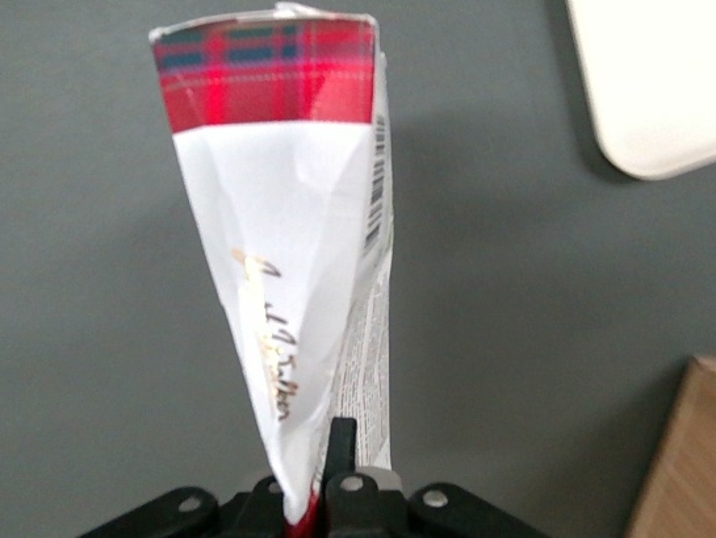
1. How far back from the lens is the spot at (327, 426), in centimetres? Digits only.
13.1
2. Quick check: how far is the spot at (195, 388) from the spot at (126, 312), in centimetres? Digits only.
6.6
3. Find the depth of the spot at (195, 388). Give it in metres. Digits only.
0.334
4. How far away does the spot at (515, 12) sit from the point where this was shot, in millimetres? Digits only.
281
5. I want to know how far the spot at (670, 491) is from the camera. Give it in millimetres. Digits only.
330
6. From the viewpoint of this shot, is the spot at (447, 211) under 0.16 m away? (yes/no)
No
